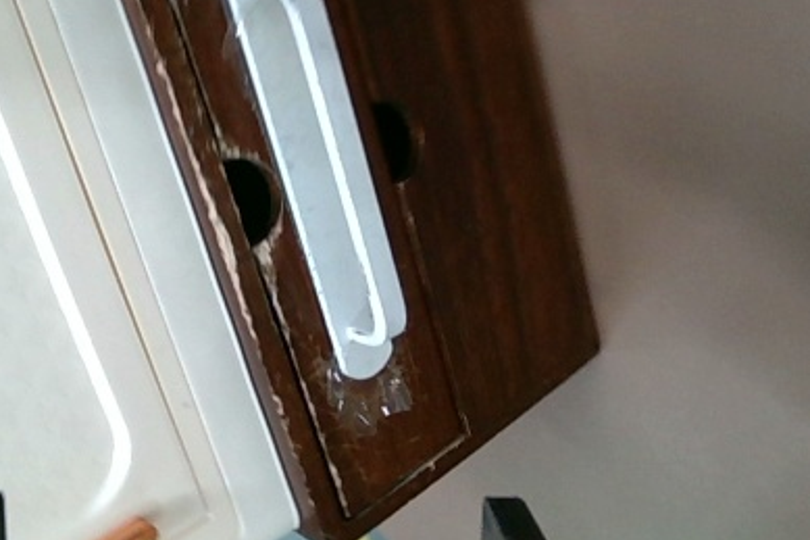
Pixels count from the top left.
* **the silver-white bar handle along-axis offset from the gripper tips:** 19.3 cm
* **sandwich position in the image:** sandwich not visible
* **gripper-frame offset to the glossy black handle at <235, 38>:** can't see any glossy black handle
